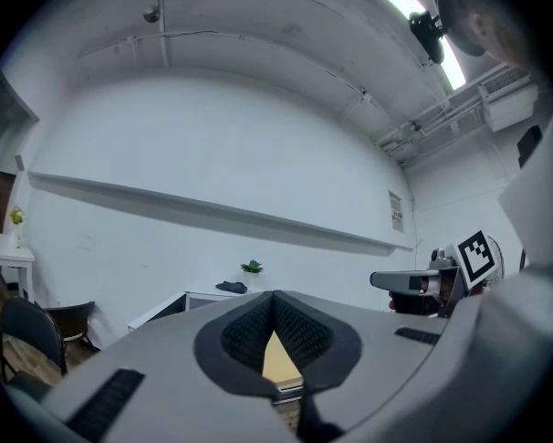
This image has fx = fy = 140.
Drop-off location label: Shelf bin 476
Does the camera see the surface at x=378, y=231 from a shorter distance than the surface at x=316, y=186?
no
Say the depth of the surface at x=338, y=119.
1.50 meters
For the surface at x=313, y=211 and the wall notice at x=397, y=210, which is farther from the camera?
the wall notice at x=397, y=210
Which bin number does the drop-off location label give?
The label gives bin number 476.
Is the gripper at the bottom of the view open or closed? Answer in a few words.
Partly open
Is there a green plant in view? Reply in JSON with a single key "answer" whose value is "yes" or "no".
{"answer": "yes"}
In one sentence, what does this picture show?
A fisheye view from a gripper shows its dark textured fingers in a white-walled room, with chairs at the left, a small green plant ahead and a device with a black-and-white square marker at the right.
